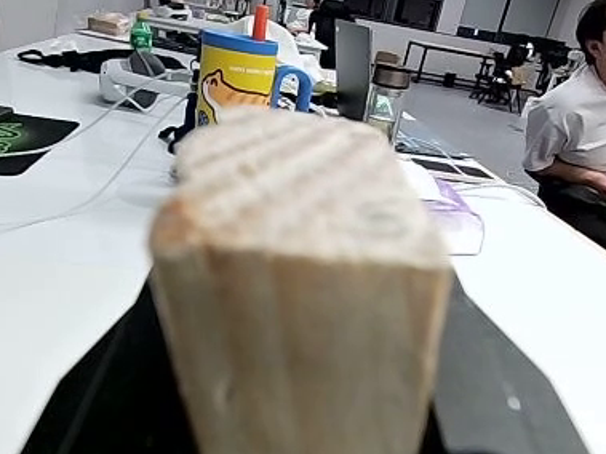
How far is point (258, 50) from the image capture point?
19.25 inches

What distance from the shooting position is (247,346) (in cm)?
5.9

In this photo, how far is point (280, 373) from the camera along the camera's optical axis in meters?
0.06

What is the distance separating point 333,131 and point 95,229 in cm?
46.1

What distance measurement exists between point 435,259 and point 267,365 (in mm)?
24

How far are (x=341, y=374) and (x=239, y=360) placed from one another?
0.01 meters

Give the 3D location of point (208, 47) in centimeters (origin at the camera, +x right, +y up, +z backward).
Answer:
(-9.7, 18.5, -49.1)

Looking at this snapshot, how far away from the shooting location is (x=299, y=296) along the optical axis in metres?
0.06

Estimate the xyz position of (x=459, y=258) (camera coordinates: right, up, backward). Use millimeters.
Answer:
(185, -37, -576)

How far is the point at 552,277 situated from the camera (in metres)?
0.57

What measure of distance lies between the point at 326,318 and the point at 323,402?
1.1cm

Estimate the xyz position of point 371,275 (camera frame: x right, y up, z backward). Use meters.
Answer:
(0.008, -0.006, -0.057)

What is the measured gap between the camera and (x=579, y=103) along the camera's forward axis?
137.0 centimetres

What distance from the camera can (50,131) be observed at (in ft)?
2.44

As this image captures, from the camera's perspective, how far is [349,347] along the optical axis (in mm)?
59

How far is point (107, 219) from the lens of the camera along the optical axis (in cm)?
51.3
